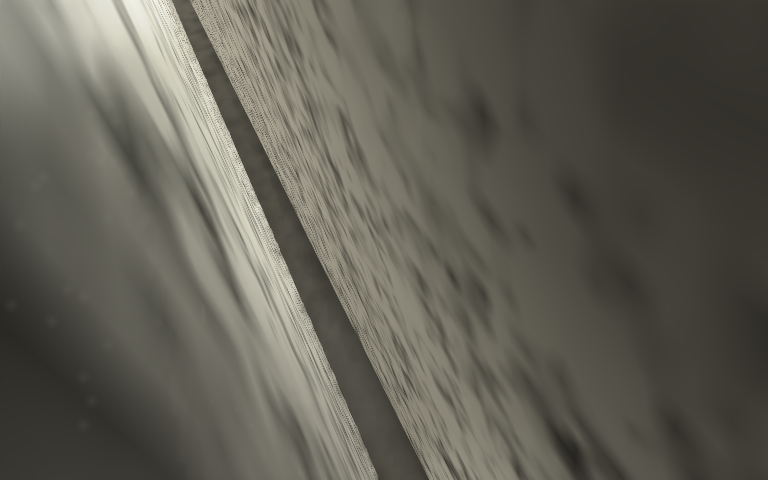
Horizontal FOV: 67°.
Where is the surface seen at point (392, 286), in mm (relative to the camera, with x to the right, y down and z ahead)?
(7, 37, 471)

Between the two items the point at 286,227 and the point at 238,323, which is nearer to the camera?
the point at 238,323

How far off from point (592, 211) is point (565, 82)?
0.098 ft

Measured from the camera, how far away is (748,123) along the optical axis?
3.22 inches

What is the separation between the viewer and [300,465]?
116 millimetres

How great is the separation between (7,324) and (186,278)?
0.06m

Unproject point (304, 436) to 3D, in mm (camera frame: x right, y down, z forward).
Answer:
(-20, 49, 147)

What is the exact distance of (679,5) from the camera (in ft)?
0.28

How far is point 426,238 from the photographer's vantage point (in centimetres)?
29.2

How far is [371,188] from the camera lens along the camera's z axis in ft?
1.24

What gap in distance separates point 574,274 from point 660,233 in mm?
43

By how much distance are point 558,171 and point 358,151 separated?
0.24 meters

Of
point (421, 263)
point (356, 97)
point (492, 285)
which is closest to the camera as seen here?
point (492, 285)

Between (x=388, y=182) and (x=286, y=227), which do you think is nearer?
(x=388, y=182)

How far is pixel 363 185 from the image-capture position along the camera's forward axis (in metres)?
0.40

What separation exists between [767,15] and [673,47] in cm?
1.7

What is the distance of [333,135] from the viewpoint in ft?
1.42

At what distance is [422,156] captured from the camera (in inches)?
9.39

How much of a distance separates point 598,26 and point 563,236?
6.0 cm

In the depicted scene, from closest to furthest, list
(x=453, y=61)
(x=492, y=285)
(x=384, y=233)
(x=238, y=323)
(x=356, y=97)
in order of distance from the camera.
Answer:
(x=238, y=323) → (x=453, y=61) → (x=492, y=285) → (x=356, y=97) → (x=384, y=233)

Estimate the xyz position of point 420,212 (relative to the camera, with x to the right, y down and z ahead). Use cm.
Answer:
(1.8, -1.3, 28.1)

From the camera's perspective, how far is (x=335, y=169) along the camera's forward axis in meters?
0.50

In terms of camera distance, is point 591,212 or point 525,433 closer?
point 591,212
